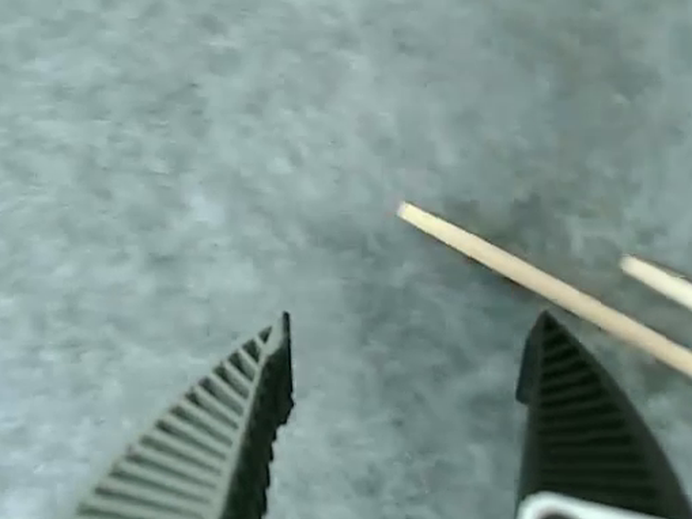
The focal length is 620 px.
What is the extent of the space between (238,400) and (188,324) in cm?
5.1

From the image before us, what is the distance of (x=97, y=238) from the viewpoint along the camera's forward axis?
0.479ft

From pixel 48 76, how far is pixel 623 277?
0.471 feet

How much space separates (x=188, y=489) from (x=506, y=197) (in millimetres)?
98

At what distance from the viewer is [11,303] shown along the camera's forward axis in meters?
0.146

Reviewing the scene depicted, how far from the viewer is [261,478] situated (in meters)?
0.102

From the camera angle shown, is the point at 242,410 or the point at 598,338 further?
the point at 598,338

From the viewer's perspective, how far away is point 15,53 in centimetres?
14.3

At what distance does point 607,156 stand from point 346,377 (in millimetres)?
82

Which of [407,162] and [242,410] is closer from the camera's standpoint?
[242,410]

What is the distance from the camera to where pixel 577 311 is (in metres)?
0.147

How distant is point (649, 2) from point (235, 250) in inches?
4.49

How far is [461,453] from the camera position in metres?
0.149

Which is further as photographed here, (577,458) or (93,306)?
(93,306)

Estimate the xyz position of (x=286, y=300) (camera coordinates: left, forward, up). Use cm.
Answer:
(1.4, 14.7, -1.0)

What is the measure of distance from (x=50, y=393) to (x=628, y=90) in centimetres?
15.5

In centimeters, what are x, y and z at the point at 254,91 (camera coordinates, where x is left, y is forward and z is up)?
(2.1, 14.5, 4.0)

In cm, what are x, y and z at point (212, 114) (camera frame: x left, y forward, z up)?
(3.1, 14.5, 3.4)

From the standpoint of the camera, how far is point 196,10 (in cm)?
14.4

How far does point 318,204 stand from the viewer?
14.6cm

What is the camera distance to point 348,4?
145mm
